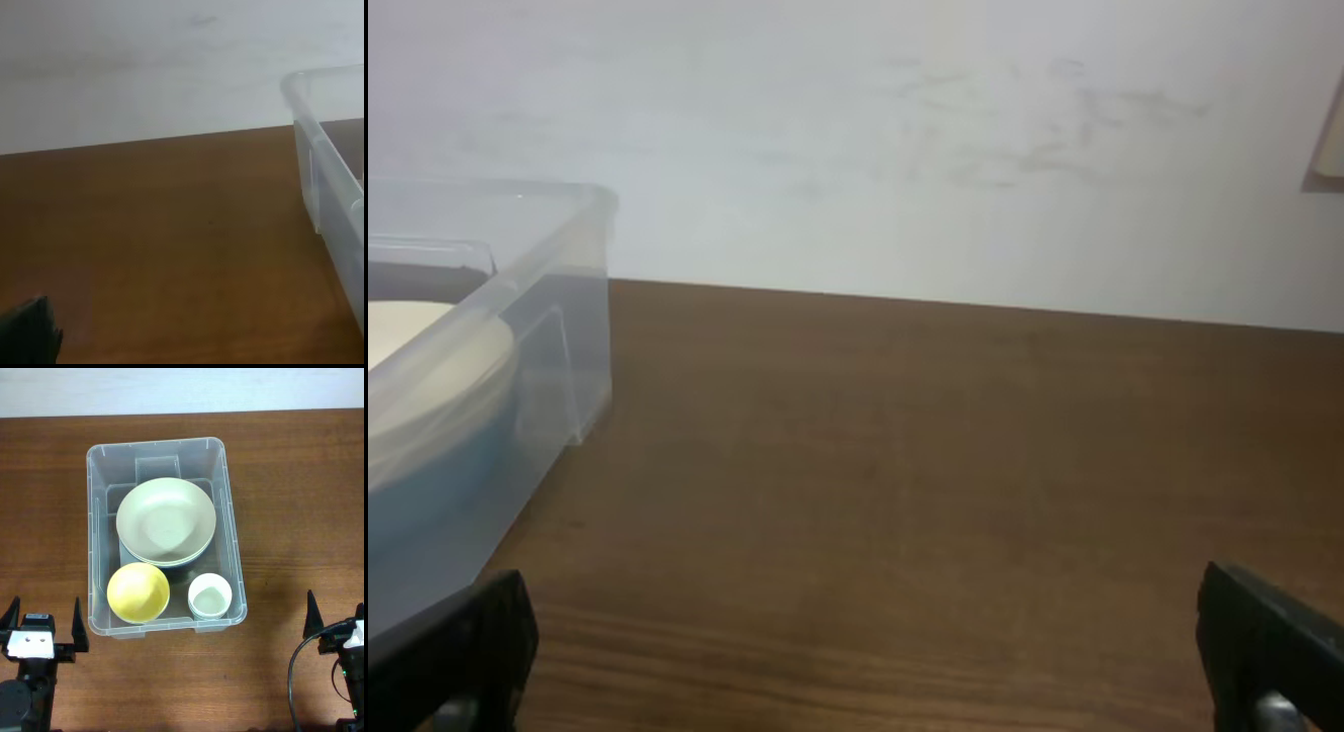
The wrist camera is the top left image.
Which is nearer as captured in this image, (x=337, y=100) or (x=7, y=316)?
(x=7, y=316)

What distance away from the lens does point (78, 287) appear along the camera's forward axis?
38.4cm

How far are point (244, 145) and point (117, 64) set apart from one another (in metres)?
0.227

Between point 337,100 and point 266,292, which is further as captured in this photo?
point 337,100

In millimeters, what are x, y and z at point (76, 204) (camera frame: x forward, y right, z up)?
(517, -128, -28)

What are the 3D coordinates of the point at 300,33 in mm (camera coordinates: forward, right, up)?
(554, 173, 218)

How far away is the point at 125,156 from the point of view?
0.619m

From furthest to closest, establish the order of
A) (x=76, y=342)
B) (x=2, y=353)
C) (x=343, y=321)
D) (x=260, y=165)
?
(x=260, y=165) > (x=76, y=342) > (x=343, y=321) > (x=2, y=353)

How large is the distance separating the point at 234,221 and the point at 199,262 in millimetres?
70

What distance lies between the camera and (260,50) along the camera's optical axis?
1.883ft

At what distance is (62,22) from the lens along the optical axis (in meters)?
0.598

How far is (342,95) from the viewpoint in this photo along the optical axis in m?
0.388

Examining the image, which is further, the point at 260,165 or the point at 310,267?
the point at 260,165

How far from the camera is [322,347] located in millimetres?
273

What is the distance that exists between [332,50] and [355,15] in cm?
5.7

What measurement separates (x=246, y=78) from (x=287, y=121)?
0.320 feet

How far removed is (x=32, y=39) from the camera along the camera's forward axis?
24.24 inches

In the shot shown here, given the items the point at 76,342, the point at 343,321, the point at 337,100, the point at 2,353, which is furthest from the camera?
the point at 337,100

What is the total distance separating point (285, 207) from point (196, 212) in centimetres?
10.2

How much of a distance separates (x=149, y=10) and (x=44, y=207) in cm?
30.7

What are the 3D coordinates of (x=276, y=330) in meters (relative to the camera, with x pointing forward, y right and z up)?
(0.295, 0.072, -0.114)

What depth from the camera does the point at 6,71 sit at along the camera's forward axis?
2.111 feet

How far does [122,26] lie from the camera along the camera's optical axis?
0.588 metres
